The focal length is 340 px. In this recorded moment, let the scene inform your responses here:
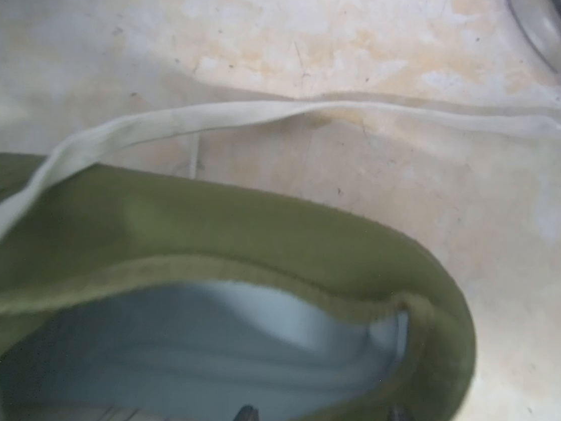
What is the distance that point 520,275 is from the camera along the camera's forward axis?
0.420 feet

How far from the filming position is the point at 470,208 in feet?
0.429

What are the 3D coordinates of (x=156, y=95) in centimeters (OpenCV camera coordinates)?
(-5.1, -4.5, 15.3)

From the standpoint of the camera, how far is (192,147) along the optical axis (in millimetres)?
151

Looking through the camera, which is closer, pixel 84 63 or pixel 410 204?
pixel 410 204

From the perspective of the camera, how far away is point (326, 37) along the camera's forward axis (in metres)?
0.138

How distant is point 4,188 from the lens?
0.352 feet

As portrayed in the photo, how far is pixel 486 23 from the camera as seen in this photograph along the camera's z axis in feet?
0.413

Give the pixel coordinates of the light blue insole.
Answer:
[188,354]

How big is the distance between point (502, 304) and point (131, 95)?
178mm

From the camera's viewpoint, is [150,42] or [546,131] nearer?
[546,131]

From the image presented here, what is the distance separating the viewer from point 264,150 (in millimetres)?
146

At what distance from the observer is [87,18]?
157 millimetres

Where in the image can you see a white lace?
[213, 117]

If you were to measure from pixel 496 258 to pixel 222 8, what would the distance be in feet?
0.491

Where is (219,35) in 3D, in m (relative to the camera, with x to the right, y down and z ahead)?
(-0.024, -0.068, 0.147)
